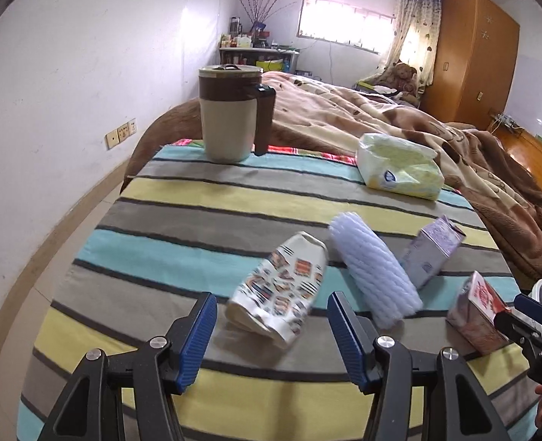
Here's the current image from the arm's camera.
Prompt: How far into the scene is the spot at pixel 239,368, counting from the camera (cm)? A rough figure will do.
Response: Approximately 13 cm.

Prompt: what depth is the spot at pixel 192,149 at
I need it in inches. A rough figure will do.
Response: It's about 14 in away.

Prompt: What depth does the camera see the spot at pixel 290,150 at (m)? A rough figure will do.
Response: That's 0.37 m.

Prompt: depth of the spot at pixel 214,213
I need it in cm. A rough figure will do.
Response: 24 cm, roughly.

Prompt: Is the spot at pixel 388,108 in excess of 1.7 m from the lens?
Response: nope

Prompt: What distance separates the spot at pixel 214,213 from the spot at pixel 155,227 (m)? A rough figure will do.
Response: That's roughly 0.06 m.

